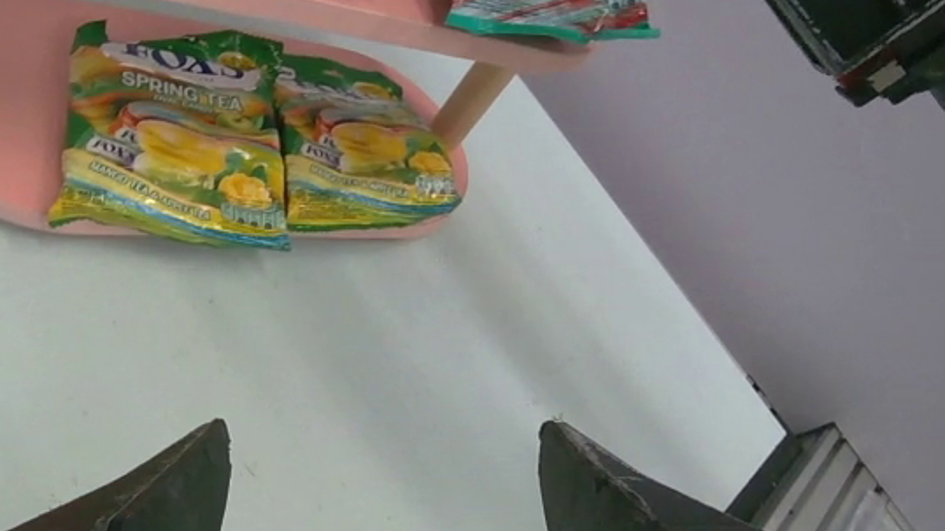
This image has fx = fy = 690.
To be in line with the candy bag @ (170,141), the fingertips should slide 123 mm to the left.
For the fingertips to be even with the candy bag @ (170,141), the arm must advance 265 mm.
